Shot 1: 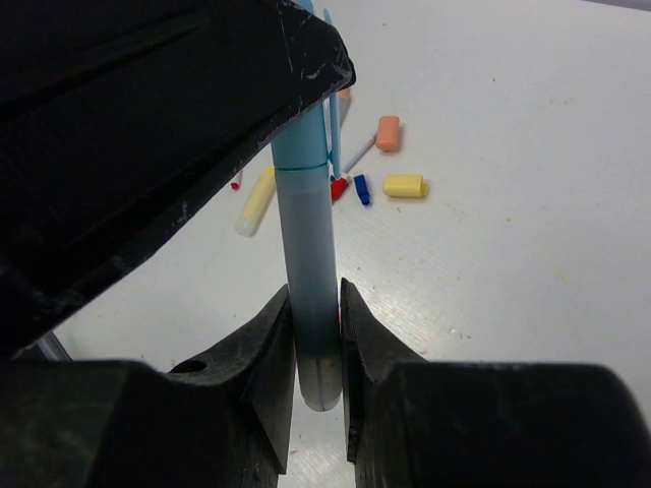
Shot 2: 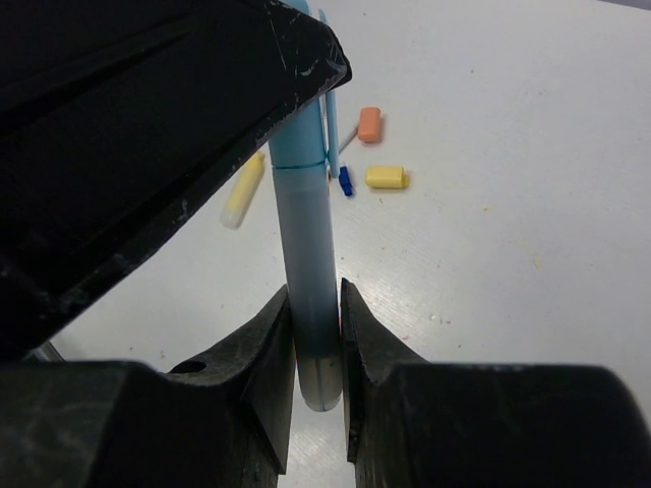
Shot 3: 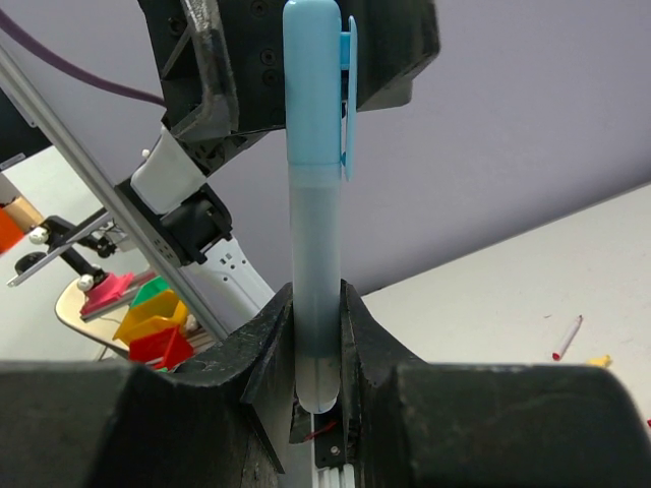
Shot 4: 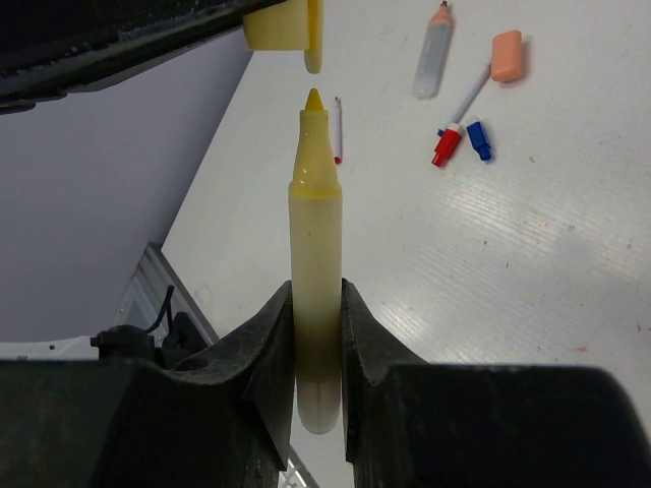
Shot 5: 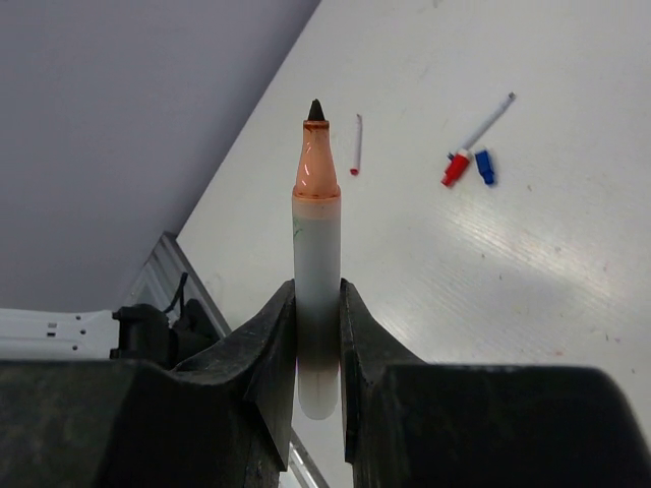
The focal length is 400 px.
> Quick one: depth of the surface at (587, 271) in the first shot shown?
0.342 meters
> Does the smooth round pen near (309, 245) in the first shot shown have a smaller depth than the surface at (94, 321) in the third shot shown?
yes
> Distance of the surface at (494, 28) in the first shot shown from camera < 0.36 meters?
no
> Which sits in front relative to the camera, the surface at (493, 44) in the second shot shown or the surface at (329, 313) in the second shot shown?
the surface at (329, 313) in the second shot shown
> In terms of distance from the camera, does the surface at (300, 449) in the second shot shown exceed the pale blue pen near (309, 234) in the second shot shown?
no
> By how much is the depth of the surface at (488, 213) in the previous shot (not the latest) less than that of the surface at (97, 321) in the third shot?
1.077 meters
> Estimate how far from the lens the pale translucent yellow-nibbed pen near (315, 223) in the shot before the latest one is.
0.102 meters
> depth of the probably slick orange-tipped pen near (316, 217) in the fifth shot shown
0.114 meters
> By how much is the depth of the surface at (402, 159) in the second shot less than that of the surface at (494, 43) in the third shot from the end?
0.227 meters
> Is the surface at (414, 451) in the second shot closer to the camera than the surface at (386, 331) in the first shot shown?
yes
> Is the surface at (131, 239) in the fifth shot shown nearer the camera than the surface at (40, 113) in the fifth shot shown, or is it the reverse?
the surface at (40, 113) in the fifth shot shown
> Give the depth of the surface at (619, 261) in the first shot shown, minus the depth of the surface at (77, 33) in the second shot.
0.276 meters
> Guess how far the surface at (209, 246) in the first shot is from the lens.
0.479 meters
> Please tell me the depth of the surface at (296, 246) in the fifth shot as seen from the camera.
0.121 meters
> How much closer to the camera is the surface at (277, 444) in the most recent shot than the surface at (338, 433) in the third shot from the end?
0.537 meters
